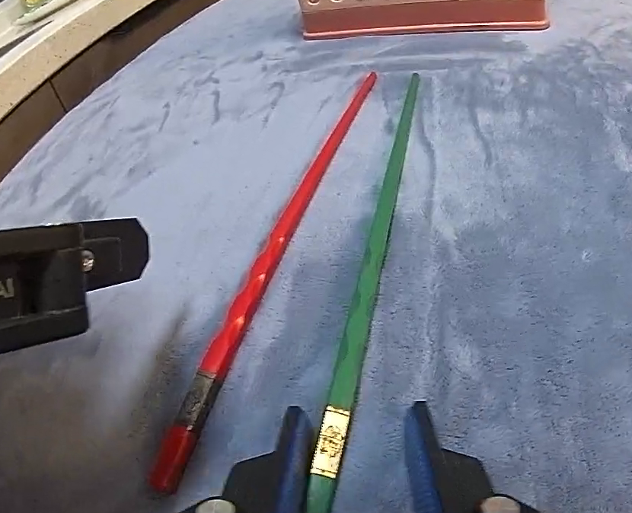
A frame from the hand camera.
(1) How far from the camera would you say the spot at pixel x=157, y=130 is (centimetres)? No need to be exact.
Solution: The distance between the lens and the spot at pixel x=157, y=130 is 29 centimetres.
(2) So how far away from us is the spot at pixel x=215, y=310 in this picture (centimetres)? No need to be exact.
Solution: The spot at pixel x=215, y=310 is at a depth of 17 centimetres.
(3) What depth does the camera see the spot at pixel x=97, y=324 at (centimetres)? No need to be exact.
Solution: The range from the camera to the spot at pixel x=97, y=324 is 18 centimetres.
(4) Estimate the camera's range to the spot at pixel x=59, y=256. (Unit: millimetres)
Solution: Along the camera's viewing axis, the spot at pixel x=59, y=256 is 74 millimetres out.
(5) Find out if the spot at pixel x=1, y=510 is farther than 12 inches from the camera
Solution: No.
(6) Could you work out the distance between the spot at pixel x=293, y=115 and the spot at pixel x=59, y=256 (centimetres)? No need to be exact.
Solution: The direct distance between the spot at pixel x=293, y=115 and the spot at pixel x=59, y=256 works out to 19 centimetres.
